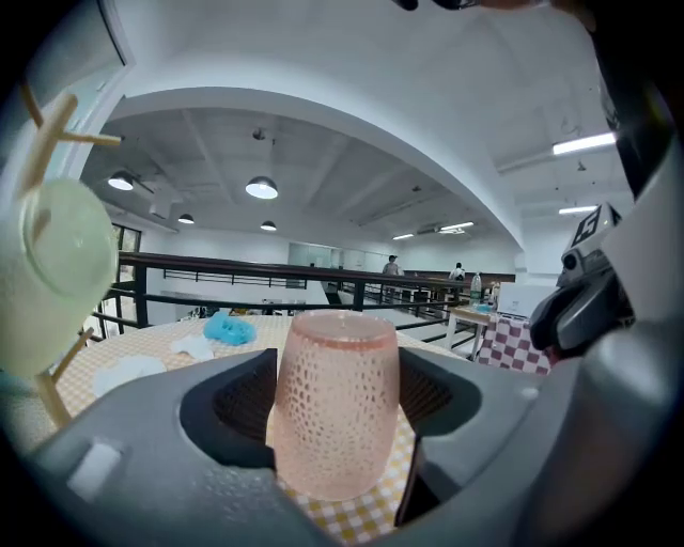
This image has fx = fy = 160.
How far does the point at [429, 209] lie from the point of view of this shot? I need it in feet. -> 15.9
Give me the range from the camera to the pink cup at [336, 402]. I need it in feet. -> 0.2
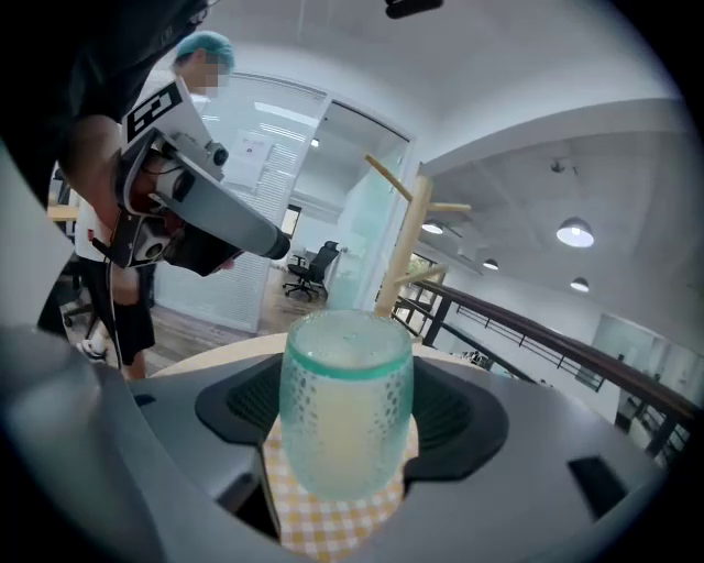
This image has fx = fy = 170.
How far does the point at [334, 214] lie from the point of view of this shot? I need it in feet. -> 14.1
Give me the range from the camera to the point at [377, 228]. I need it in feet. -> 5.4
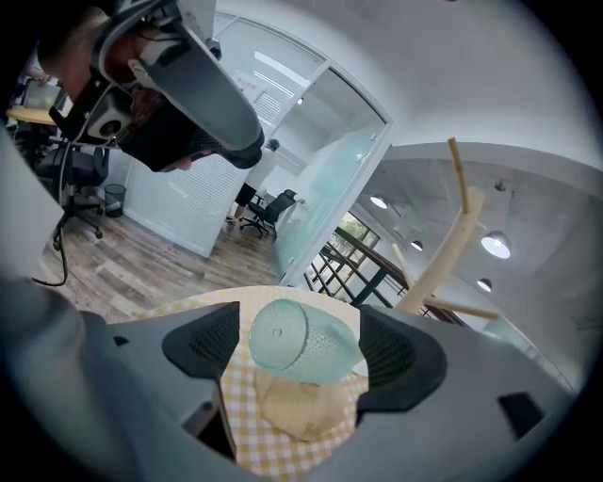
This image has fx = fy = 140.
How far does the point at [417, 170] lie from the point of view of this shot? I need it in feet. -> 9.3
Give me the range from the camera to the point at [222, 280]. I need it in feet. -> 4.1
